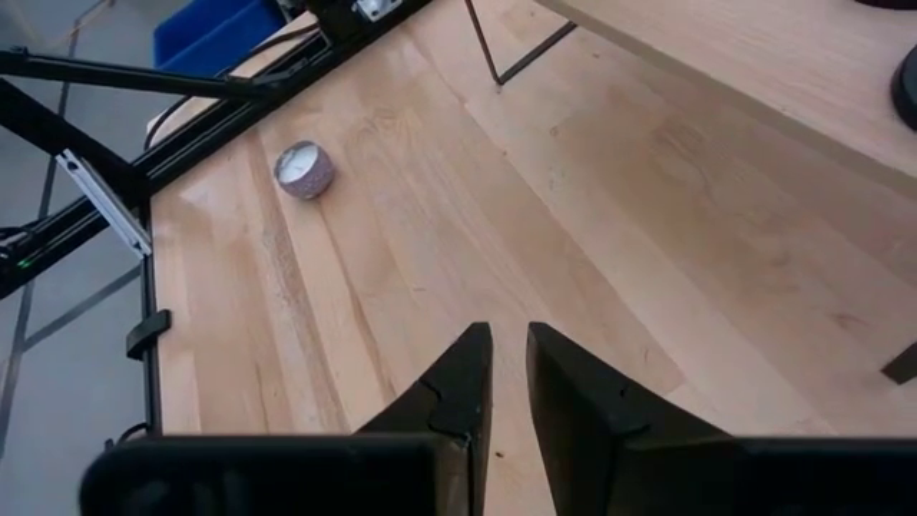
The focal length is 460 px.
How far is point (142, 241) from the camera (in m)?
0.59
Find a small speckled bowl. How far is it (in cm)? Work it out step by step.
Pixel: (304, 169)
Edges: (285, 190), (324, 151)
Span in the image = sqrt((324 - 285)^2 + (190 - 151)^2) = 55 px
True span ≈ 6.0 cm
Depth = focal length * true span / span in the image = 460 * 6.0 / 55 = 50.2 cm
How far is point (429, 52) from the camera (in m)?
0.56
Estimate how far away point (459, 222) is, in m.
0.43
